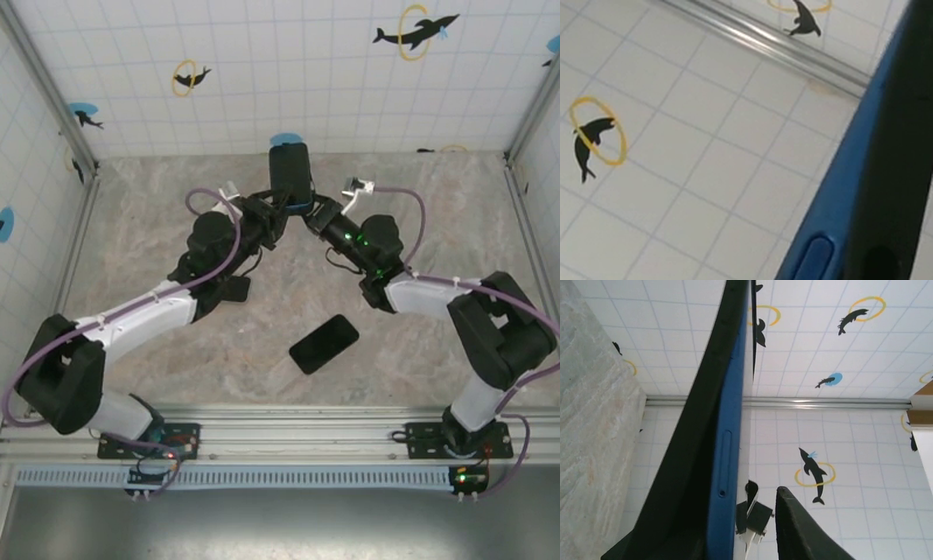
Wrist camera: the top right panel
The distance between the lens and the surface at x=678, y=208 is 732 mm.
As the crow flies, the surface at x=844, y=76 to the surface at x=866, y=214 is 723 mm.
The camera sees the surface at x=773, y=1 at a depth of 741 mm.
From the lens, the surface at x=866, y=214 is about 60 mm away.
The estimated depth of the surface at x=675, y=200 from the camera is 736 mm.
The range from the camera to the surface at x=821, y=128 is 766 mm.
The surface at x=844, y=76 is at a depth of 764 mm.
